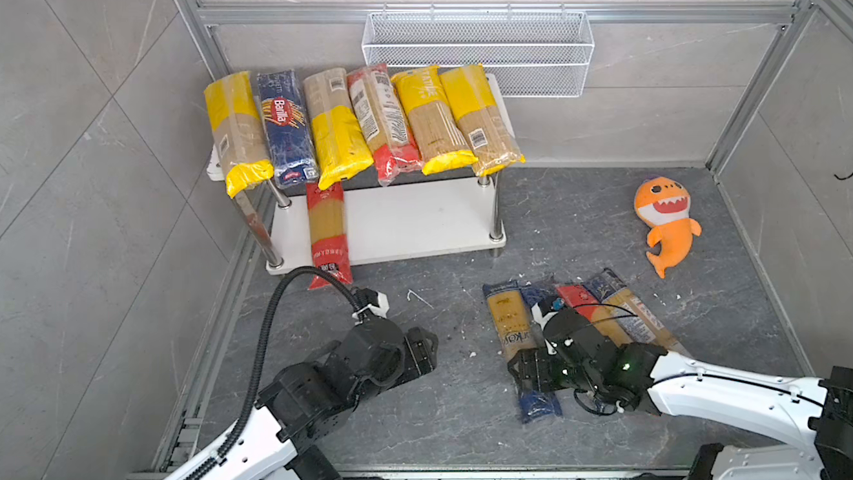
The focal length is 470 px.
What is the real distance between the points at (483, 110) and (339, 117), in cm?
24.1
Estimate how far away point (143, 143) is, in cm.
81.3
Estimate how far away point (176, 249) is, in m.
0.867
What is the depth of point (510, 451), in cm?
80.4
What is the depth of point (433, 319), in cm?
95.6
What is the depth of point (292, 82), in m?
0.840
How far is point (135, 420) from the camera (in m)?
0.780
